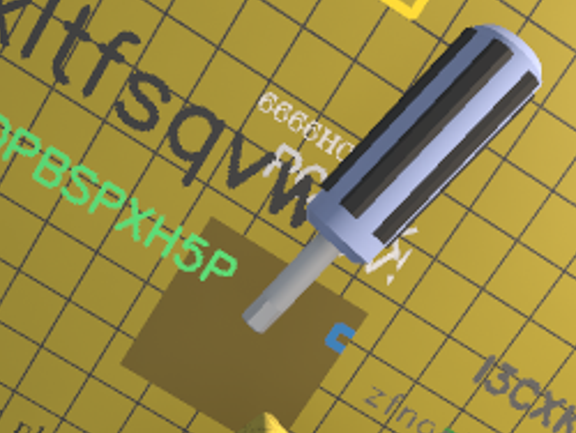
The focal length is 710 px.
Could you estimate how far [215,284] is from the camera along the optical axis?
23.3 centimetres

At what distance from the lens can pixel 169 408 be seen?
23.7 centimetres

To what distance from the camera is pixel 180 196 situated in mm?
229

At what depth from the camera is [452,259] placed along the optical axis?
237 mm

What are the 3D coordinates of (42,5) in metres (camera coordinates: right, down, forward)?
(-0.076, -0.065, 0.219)

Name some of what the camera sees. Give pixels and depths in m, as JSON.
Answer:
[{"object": "screwdriver", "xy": [408, 157], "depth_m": 0.204}]

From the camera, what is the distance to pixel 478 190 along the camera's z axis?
0.769ft

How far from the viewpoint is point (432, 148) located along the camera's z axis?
0.205 m

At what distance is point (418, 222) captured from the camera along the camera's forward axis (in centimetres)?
23.4

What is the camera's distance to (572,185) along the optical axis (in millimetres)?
236
